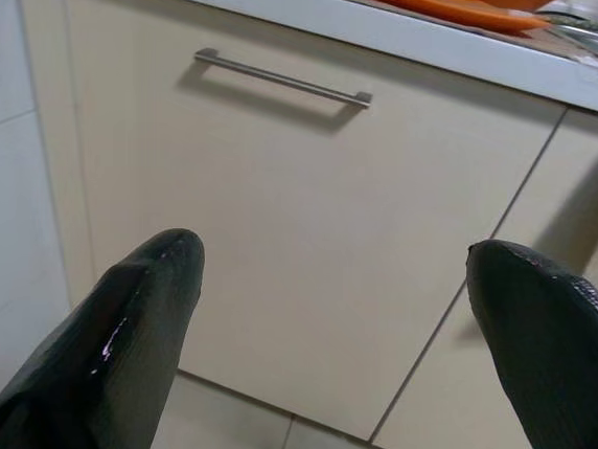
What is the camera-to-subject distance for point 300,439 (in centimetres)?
84.1

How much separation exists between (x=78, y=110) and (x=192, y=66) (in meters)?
0.19

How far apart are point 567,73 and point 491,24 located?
87mm

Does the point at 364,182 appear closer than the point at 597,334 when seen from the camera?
No

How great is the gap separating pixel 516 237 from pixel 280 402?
547mm

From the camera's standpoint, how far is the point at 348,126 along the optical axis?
47.1 centimetres

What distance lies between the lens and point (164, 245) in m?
0.09

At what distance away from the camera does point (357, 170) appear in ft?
1.63

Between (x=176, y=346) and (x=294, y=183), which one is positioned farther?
(x=294, y=183)

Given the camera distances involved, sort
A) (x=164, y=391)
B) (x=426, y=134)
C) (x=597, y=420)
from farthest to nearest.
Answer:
(x=426, y=134) > (x=164, y=391) > (x=597, y=420)

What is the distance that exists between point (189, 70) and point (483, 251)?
18.26 inches

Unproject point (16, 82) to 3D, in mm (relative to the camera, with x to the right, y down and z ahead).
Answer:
(-358, -180, 533)

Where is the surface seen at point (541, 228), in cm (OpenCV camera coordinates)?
(27.4, 0.5, 47.5)

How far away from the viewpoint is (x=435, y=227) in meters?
0.51

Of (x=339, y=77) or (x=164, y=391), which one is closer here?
(x=164, y=391)

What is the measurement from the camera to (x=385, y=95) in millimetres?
441

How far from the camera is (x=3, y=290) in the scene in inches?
24.87

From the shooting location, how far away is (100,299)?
0.07 meters

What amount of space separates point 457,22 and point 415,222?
222 millimetres

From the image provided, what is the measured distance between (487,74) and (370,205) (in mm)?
194

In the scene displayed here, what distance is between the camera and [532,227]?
18.80 inches

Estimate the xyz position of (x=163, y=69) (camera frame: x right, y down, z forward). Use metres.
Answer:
(-0.159, -0.182, 0.495)

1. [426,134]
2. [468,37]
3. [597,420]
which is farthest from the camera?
[426,134]
